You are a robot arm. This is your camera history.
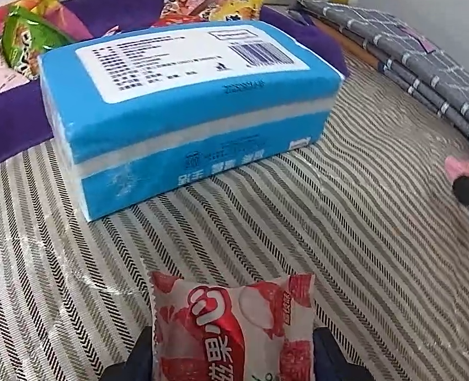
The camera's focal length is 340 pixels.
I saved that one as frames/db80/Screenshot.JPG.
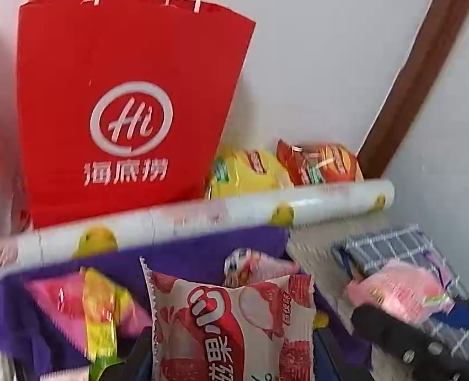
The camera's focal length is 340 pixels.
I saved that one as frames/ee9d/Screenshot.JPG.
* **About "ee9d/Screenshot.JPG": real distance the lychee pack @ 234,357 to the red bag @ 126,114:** 11.0 inches.
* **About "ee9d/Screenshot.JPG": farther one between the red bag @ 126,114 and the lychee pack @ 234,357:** The red bag.
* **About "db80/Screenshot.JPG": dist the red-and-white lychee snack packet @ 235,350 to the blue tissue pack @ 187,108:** 4.0 inches.
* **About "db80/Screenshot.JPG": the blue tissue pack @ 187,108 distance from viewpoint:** 5.7 inches.
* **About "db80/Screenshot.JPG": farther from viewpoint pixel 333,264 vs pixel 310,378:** Pixel 333,264.
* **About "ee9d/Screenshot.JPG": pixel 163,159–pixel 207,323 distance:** 11.7 inches.
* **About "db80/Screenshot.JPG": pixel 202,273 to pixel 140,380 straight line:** 2.7 inches.
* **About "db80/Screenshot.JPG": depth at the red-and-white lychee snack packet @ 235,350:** 3.9 inches.
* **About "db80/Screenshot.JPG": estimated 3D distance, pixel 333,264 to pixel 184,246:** 2.9 inches.
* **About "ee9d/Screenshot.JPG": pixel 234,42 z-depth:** 12.9 inches.
